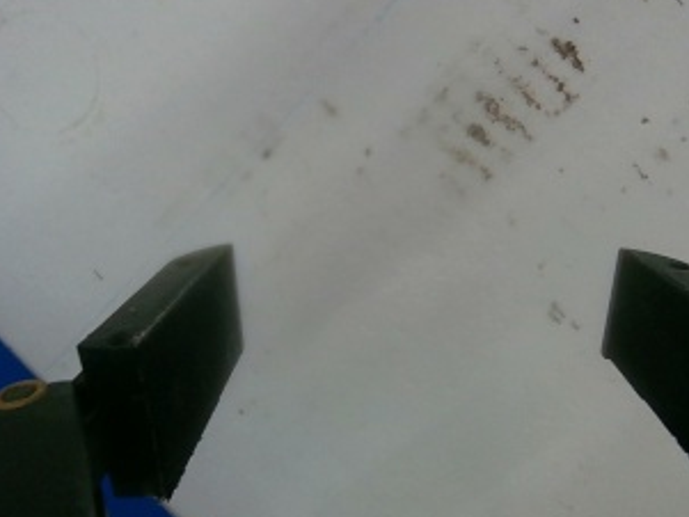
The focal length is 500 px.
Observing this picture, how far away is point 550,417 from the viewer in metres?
0.206

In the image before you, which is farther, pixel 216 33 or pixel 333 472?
pixel 333 472

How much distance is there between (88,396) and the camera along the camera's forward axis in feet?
0.229

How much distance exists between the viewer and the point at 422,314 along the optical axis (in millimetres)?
206

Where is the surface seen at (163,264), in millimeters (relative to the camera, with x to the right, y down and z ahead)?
(-77, 2, 216)

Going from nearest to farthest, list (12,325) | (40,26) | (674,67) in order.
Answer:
1. (674,67)
2. (40,26)
3. (12,325)

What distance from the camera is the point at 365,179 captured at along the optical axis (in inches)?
7.88

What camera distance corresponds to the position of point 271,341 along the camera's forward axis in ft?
0.709

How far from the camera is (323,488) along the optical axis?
22.4 centimetres

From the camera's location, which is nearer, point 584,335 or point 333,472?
point 584,335

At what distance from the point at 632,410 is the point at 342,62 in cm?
18.7

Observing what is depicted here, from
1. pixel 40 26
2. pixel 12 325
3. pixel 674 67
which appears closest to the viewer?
pixel 674 67

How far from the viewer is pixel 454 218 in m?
0.198

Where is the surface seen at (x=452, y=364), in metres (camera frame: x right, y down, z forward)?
(0.046, 0.045, 0.207)

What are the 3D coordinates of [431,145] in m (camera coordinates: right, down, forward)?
(0.035, -0.045, 0.195)

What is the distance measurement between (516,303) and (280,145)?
0.116 m

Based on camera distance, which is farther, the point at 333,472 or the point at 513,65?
the point at 333,472

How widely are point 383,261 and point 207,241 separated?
0.075m

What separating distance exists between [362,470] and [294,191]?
126 mm

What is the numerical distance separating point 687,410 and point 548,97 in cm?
14.2

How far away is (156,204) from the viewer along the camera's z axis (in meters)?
0.213

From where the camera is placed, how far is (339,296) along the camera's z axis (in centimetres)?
20.9

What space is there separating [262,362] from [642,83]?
0.190m
